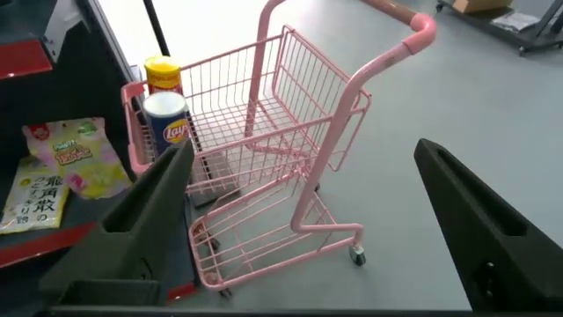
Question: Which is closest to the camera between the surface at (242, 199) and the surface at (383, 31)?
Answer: The surface at (242, 199)

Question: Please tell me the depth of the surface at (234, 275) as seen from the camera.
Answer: 42.1 inches

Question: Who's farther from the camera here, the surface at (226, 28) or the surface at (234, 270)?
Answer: The surface at (226, 28)

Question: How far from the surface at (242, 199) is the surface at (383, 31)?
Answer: 84.4 inches

